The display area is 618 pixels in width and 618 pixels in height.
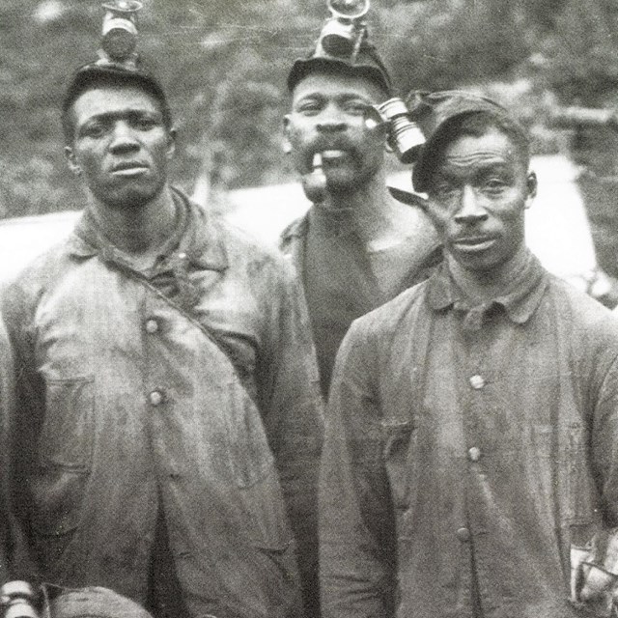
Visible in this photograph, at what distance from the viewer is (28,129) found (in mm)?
9141

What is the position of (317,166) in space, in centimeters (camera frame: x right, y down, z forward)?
(3, -47, 470)

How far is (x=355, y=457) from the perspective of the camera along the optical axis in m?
3.86

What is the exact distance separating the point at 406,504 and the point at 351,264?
1.16m

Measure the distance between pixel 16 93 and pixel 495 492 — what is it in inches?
247

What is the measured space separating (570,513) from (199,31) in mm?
5836

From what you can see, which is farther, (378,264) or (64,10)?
(64,10)

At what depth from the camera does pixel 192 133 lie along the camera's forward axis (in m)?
9.02

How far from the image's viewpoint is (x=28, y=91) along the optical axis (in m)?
9.16

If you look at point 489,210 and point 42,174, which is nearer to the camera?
point 489,210

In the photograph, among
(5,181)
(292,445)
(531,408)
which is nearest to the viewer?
(531,408)

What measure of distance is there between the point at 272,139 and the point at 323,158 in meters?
4.29

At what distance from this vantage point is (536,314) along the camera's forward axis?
3738mm

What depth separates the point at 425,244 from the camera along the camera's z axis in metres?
4.67

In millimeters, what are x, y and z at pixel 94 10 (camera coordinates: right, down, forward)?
(-1366, -1900, 9055)

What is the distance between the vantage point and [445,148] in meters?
3.87

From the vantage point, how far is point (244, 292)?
13.9ft

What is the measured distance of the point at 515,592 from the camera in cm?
362

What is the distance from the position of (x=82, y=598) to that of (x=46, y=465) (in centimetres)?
63

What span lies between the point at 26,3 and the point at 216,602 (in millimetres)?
6104

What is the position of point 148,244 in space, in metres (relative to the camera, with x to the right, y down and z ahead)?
(-0.48, -0.19, 4.26)

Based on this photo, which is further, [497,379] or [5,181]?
[5,181]

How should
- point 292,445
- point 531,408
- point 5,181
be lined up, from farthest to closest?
point 5,181
point 292,445
point 531,408
